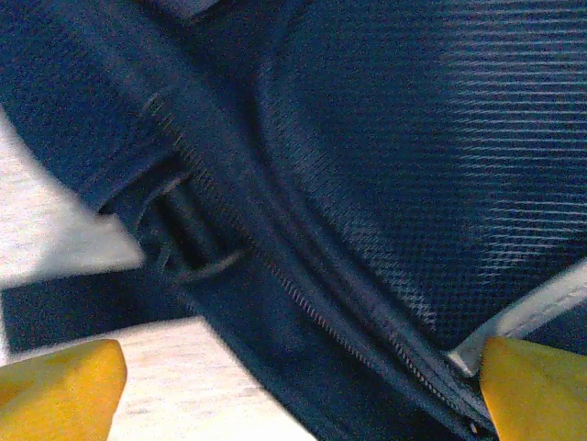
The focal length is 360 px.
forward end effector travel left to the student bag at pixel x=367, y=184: 2 centimeters
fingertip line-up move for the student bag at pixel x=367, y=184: right by 2 centimeters, up by 4 centimeters
